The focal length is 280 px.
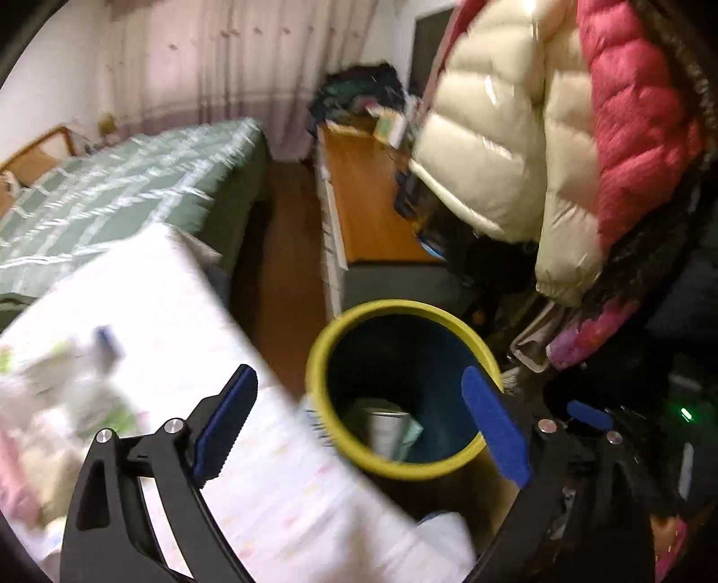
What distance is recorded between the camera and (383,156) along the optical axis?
4.058ft

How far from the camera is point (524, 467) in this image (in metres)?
0.053

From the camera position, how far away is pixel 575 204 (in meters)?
0.229

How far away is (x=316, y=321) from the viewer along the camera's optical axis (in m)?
1.272

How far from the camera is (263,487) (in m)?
0.161

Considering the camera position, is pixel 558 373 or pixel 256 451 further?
pixel 558 373

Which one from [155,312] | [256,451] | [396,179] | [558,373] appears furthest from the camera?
[396,179]

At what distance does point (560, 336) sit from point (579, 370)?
82 millimetres

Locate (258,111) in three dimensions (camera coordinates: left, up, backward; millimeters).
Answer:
(952, 1790, -2129)

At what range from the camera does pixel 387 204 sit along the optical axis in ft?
2.820

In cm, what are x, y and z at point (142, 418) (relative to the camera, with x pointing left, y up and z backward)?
(19.0, -10.9, -17.2)

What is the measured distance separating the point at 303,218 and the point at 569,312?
5.906 feet

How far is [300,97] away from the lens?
2.121 m

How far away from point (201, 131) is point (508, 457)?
209.9cm

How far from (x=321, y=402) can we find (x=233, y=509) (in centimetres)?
14.2

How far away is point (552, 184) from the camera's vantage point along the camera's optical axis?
0.236 metres

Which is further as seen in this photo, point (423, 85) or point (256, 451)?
point (423, 85)
